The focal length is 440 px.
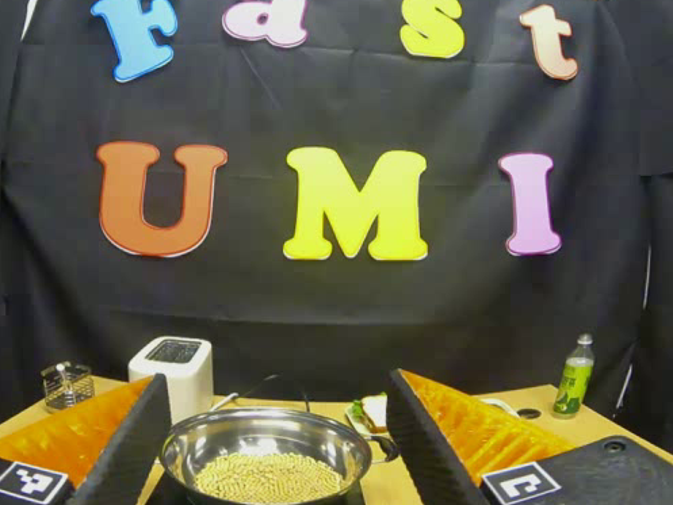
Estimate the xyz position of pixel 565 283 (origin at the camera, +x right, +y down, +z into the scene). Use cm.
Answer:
(61.5, 11.5, 105.0)

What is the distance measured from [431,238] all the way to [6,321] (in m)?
1.06

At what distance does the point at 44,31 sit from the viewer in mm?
822

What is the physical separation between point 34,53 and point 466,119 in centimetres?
118.5

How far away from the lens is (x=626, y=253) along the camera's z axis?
1.06m

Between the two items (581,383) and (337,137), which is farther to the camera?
(337,137)

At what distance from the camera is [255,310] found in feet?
3.19

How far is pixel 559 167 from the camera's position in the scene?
1.05 metres

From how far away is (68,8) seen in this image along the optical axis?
2.789 feet

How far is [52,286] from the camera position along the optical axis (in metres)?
0.87

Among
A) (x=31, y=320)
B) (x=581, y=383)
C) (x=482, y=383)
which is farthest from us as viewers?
(x=482, y=383)

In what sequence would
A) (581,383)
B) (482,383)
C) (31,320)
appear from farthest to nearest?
(482,383) > (31,320) > (581,383)

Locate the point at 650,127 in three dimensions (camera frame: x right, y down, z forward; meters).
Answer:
(0.956, -0.366, 0.991)

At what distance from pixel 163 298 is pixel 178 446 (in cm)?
50.9

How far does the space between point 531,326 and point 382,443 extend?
56.6 cm

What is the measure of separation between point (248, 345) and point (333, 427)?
0.45 meters

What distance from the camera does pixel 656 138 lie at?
974 millimetres

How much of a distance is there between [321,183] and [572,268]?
72.0cm

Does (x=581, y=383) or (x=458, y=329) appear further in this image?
(x=458, y=329)

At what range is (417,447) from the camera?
0.408 ft

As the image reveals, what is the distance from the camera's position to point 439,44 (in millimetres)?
1047

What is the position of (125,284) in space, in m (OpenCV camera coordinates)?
(-0.479, 0.098, 0.909)

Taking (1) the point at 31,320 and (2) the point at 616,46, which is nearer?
(1) the point at 31,320
